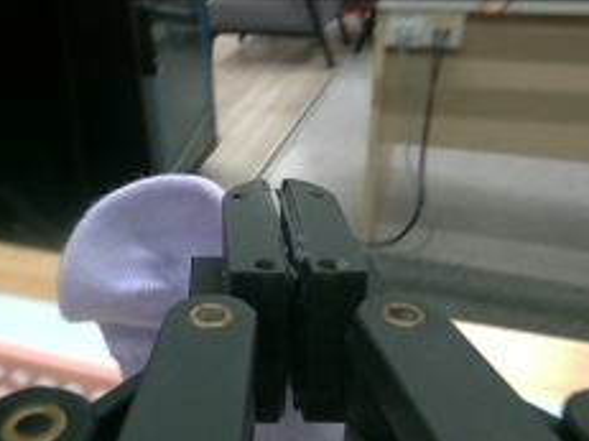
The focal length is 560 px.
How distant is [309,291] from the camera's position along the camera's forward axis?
0.256 ft

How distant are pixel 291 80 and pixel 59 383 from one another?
2938 mm

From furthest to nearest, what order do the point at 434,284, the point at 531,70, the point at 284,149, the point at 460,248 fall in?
the point at 284,149, the point at 460,248, the point at 434,284, the point at 531,70

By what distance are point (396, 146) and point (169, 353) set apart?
5.318ft

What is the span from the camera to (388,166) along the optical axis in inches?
63.17

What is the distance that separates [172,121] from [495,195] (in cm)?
111.0

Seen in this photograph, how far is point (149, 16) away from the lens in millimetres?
1383

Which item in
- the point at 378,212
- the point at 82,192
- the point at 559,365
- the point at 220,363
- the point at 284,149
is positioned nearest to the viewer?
the point at 220,363

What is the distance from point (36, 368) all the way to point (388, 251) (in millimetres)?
1482

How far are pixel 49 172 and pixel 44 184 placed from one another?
4.7 cm

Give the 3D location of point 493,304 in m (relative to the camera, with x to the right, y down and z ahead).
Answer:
(0.495, 0.211, 1.470)

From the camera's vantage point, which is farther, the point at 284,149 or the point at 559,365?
the point at 284,149

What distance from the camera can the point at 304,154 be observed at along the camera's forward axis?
2.24 metres

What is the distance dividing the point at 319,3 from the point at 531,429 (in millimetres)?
3400

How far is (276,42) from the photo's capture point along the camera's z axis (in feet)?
12.34

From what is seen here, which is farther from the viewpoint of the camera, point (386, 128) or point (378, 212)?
point (378, 212)

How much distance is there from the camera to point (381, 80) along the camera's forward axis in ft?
4.60

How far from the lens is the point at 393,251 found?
5.515 feet

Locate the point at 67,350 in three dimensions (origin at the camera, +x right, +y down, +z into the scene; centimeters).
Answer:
(-15.8, 9.1, 37.3)

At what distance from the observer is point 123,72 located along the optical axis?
136.7cm

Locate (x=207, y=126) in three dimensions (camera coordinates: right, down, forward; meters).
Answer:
(-0.337, -0.364, 2.103)

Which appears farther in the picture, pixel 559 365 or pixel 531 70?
pixel 531 70

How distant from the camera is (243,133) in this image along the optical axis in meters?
2.42
